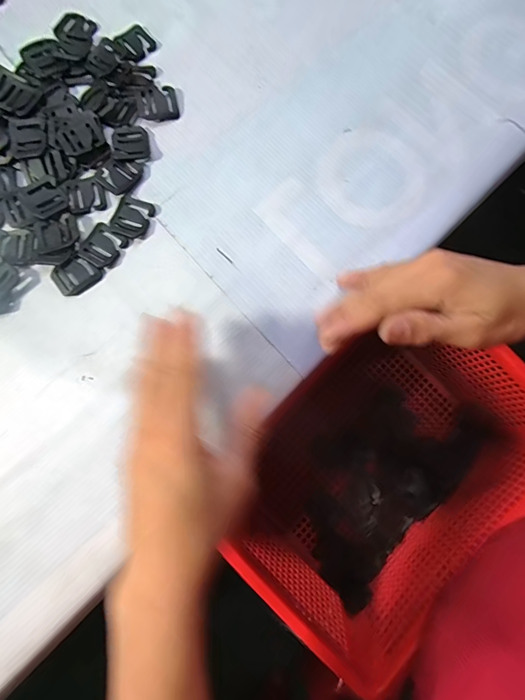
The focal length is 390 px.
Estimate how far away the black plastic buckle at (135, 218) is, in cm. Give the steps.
Opposite edges: (142, 200), (124, 237)
Real span ≈ 3.4 cm
Span in pixels = √((142 − 124)² + (237 − 200)²) = 41 px
Depth = focal length × real span ÷ span in pixels = 390 × 3.4 ÷ 41 = 32.3 cm
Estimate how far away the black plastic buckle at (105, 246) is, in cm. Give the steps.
Opposite edges: (106, 225), (80, 258)
Real span ≈ 3.4 cm
Span in pixels = √((106 − 80)² + (258 − 225)²) = 42 px
Depth = focal length × real span ÷ span in pixels = 390 × 3.4 ÷ 42 = 31.6 cm
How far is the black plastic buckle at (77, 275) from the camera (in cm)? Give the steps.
Opposite edges: (62, 295), (102, 269)
Real span ≈ 3.7 cm
Span in pixels = √((102 − 62)² + (295 − 269)²) = 48 px
Depth = focal length × real span ÷ span in pixels = 390 × 3.7 ÷ 48 = 30.1 cm
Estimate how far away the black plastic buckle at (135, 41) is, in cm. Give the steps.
Opposite edges: (123, 31), (144, 58)
Real span ≈ 3.1 cm
Span in pixels = √((144 − 123)² + (58 − 31)²) = 34 px
Depth = focal length × real span ÷ span in pixels = 390 × 3.1 ÷ 34 = 35.6 cm
